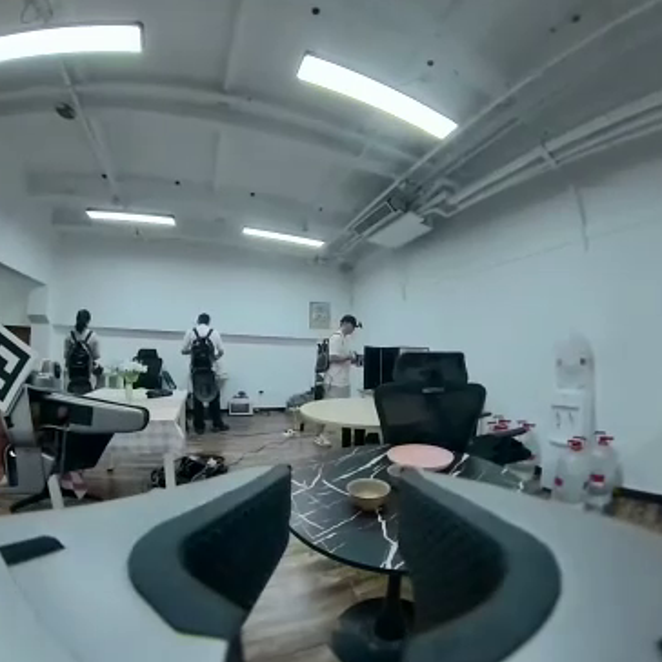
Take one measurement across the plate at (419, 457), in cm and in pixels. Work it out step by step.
True span ≈ 24.8 cm
Edges: (387, 453), (453, 460)
Span in pixels = √((453 − 387)² + (460 − 453)²) = 66 px
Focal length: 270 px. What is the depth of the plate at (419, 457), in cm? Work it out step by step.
Distance = focal length × true span ÷ span in pixels = 270 × 24.8 ÷ 66 = 101.5 cm
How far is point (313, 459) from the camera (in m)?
1.026
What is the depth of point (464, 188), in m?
2.435
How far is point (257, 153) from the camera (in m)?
2.818
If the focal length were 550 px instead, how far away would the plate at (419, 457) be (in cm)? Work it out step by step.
Distance = focal length × true span ÷ span in pixels = 550 × 24.8 ÷ 66 = 206.7 cm
